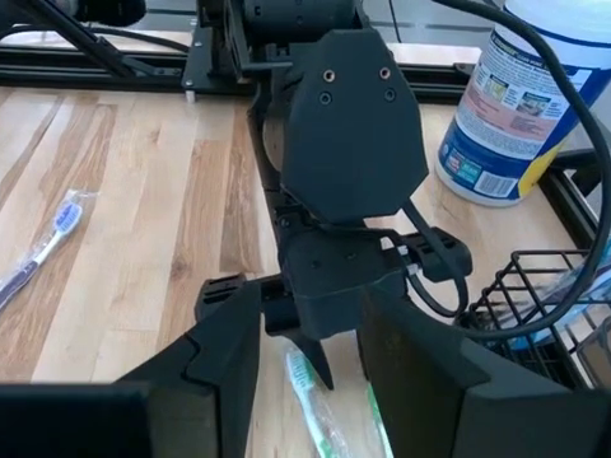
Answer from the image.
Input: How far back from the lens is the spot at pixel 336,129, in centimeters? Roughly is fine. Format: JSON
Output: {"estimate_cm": 17}
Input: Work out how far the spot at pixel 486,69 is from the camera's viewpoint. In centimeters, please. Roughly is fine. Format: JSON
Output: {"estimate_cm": 39}
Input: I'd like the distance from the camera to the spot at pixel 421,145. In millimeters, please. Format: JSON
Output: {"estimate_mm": 177}
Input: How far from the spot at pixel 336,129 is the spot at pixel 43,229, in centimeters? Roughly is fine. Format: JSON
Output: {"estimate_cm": 34}
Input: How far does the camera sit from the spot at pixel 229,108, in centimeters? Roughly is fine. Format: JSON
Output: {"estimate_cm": 53}
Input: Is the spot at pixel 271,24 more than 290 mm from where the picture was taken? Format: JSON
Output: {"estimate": false}
